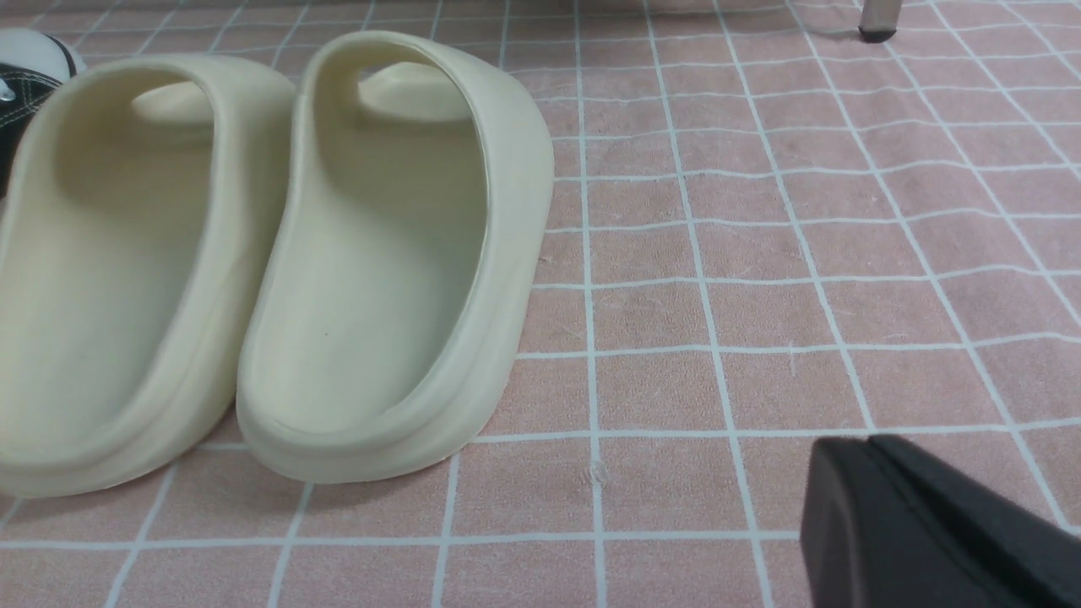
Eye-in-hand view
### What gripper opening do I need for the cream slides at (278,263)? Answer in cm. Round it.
10cm

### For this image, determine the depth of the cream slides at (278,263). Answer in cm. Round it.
29cm

